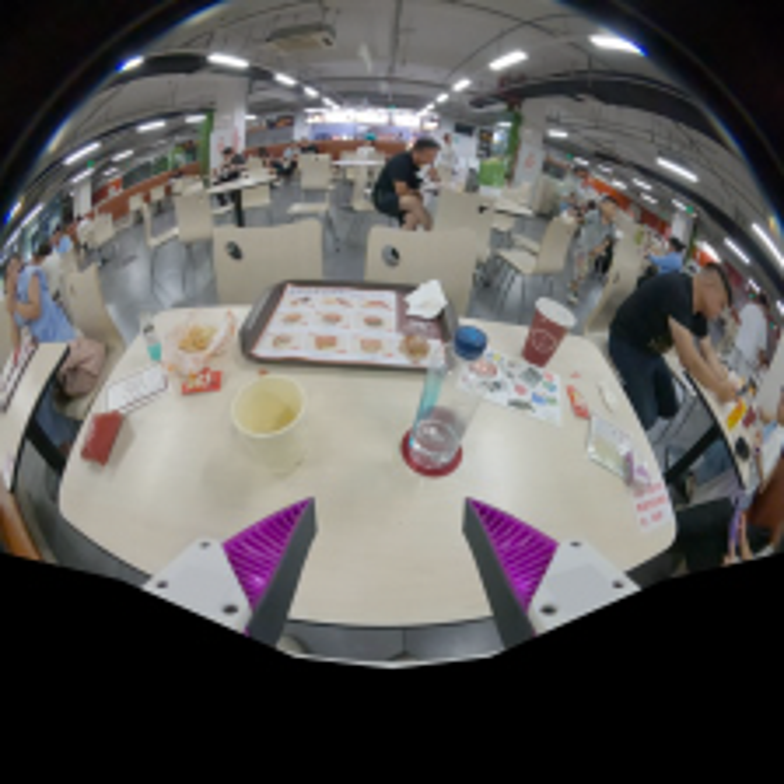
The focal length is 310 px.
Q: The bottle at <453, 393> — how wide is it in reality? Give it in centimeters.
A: 4.9 cm
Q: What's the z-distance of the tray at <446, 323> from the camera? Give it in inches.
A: 24.0 in
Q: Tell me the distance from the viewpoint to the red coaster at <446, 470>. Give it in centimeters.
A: 41.1 cm
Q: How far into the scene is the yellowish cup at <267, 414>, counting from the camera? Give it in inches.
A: 15.1 in
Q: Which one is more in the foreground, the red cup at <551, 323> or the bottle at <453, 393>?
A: The bottle
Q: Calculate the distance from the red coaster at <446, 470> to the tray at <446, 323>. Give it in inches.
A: 12.5 in
